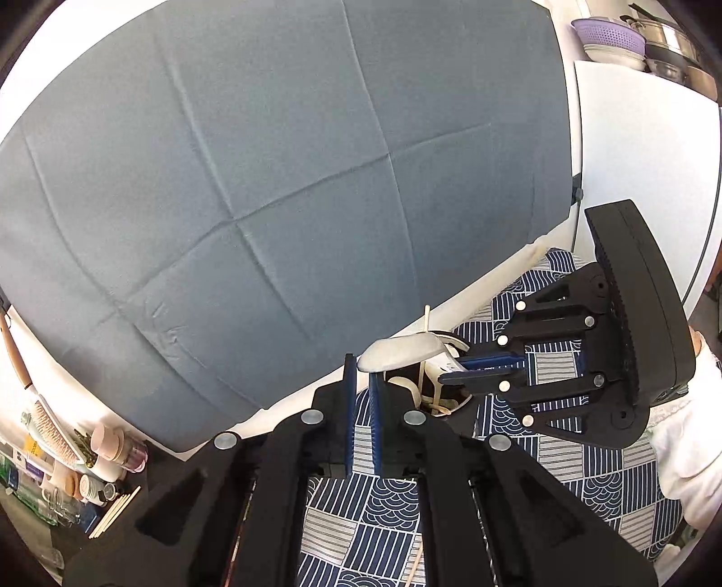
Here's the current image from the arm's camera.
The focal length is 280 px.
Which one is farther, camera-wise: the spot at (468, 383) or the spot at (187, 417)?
The spot at (187, 417).
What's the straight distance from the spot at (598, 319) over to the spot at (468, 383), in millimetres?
97 millimetres.
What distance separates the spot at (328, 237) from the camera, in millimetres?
342 millimetres.
